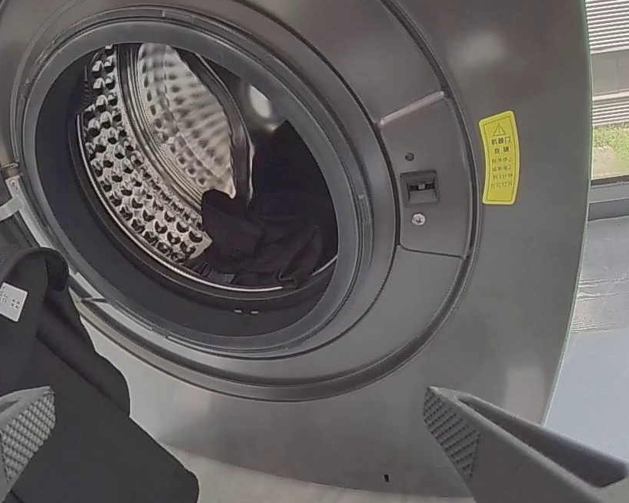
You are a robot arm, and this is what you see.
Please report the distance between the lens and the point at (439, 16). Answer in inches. 6.7 inches.
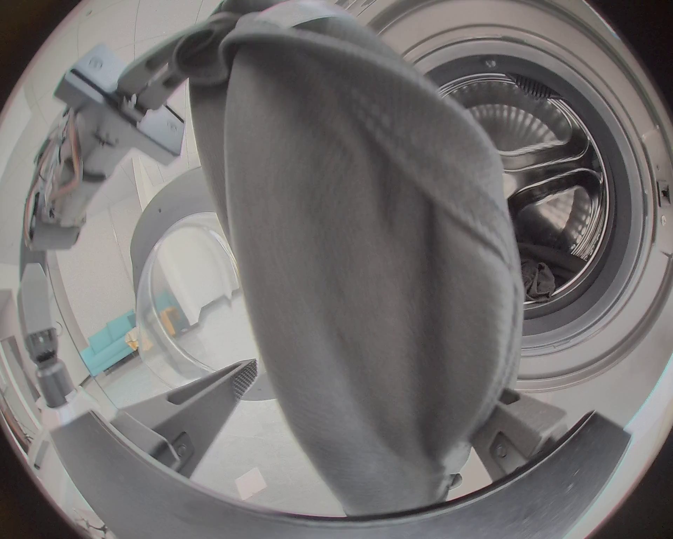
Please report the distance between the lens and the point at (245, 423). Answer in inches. 19.3 inches.
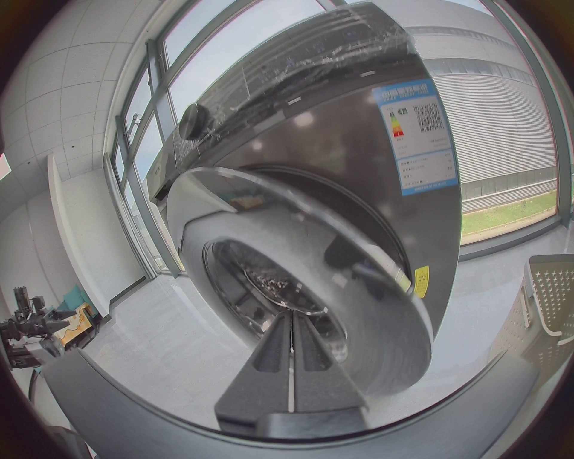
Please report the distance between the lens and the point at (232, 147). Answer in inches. 7.2 inches.
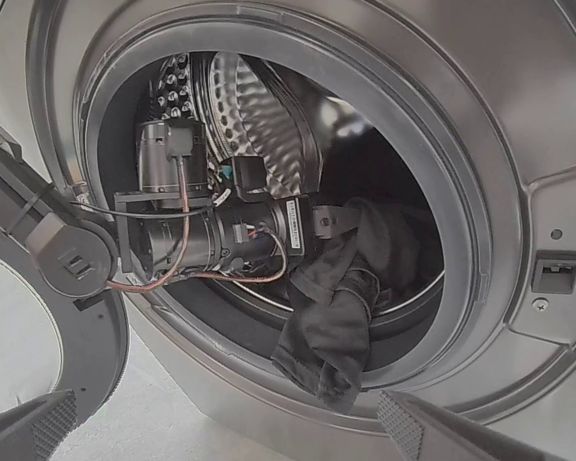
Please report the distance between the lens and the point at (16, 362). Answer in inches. 10.6 inches.
